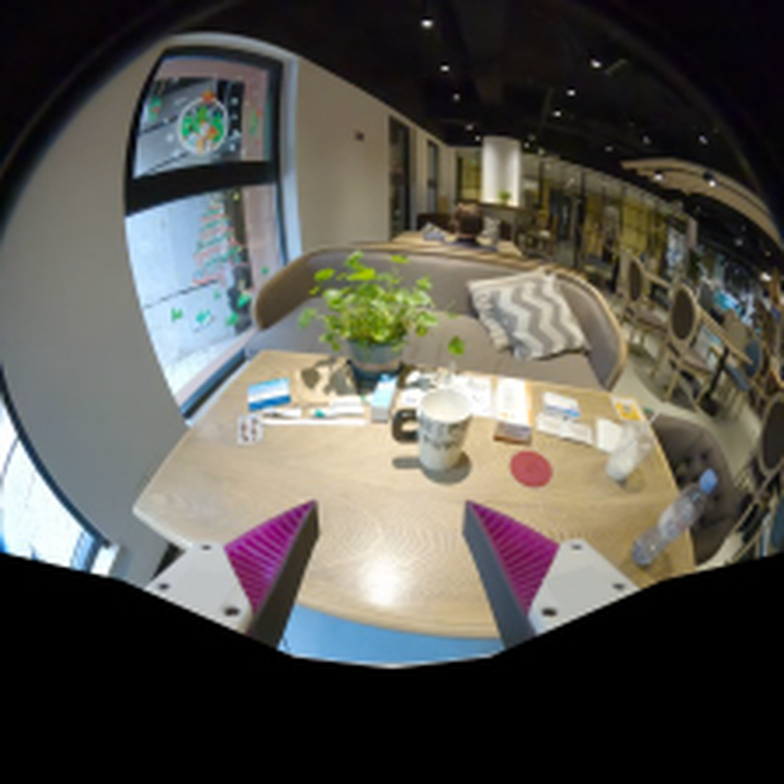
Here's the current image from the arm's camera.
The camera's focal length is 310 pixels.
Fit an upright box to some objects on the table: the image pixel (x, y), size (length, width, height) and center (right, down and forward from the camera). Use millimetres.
white mug: [446, 411], [128, 91, 131], [67, 68, 535] mm

